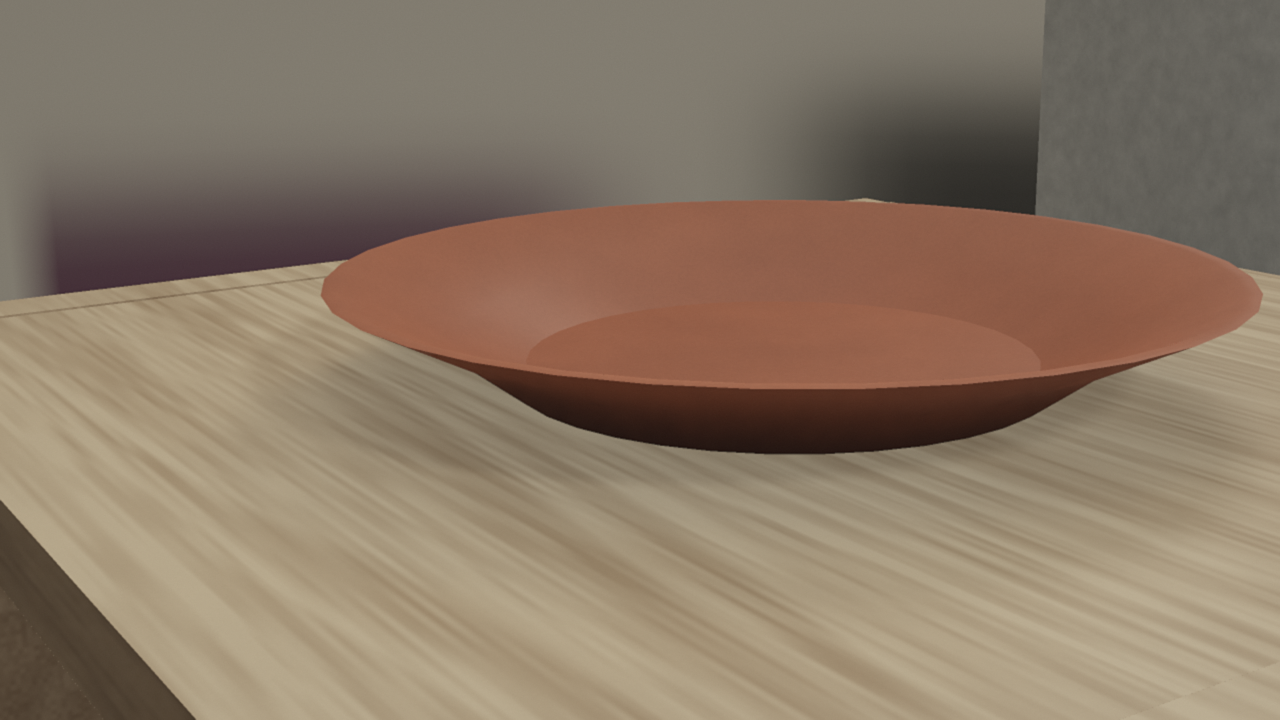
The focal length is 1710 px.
point-to-point distance the plate near column 790, row 316–the spot at pixel column 13, row 342 = 172 mm.
Euclidean the spot at pixel column 1039, row 269–the spot at pixel column 528, row 410 = 127 mm.
distance from camera to the spot at pixel column 528, row 410 = 321 mm.
the plate near column 790, row 316 z distance from camera = 378 mm.
the spot at pixel column 399, row 278 depth value = 355 mm.
the spot at pixel column 484, row 354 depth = 331 mm.
